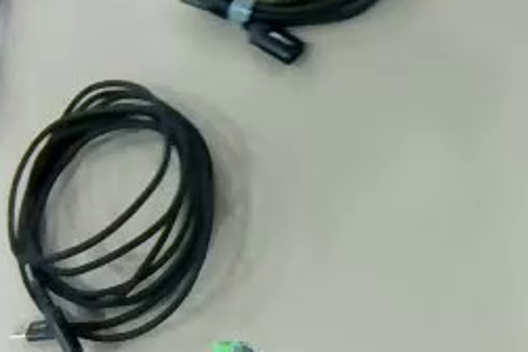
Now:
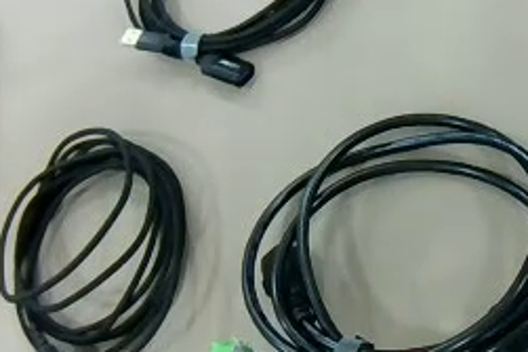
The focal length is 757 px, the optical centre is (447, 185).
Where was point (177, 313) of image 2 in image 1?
[197, 289]
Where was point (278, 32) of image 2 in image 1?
[336, 14]
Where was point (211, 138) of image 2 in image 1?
[252, 113]
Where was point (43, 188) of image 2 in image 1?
[60, 133]
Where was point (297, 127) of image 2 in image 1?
[346, 120]
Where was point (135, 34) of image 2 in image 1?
out of view
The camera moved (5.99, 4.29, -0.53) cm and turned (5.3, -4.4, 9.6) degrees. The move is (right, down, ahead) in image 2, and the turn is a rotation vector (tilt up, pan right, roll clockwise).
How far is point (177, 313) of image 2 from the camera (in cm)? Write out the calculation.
Match in image 1: (197, 289)
Lens distortion: too large to triangulate
Estimated depth ≈ 40.6 cm
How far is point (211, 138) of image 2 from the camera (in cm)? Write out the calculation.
Match in image 1: (252, 113)
Lens distortion: too large to triangulate
Estimated depth ≈ 44.0 cm
